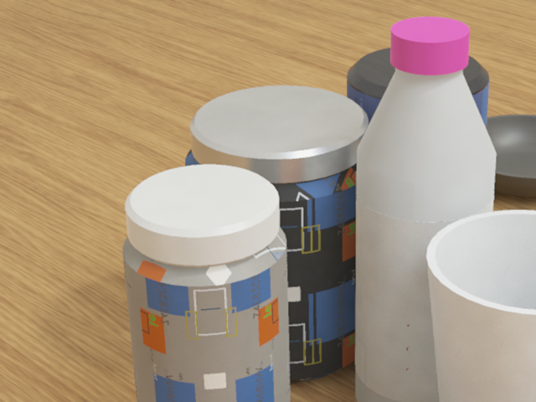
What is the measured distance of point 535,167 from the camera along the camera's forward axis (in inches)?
28.86

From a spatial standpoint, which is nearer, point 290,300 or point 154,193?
point 154,193

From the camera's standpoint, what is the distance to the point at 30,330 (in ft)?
1.955

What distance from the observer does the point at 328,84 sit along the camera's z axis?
2.870 ft

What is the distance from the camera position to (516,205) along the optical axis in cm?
69.9

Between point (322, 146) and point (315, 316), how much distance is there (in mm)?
78

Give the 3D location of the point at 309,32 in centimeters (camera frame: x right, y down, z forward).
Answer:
(3.3, -13.6, 97.6)

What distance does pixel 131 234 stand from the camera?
1.406 feet

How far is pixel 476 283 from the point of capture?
474 mm

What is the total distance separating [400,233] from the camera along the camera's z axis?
47.5 centimetres

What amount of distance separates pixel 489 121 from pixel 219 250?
37.6cm

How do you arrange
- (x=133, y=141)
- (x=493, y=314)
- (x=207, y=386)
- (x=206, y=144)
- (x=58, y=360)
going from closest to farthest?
(x=493, y=314) < (x=207, y=386) < (x=206, y=144) < (x=58, y=360) < (x=133, y=141)

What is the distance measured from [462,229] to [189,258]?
112 mm

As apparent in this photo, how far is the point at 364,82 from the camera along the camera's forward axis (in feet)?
1.804

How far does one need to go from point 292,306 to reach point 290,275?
0.051ft

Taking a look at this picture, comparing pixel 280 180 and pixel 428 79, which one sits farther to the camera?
pixel 280 180

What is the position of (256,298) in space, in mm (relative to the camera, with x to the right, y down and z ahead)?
(-4, 34, 427)

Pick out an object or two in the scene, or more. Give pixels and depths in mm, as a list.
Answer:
- bottle (411, 202): 467 mm
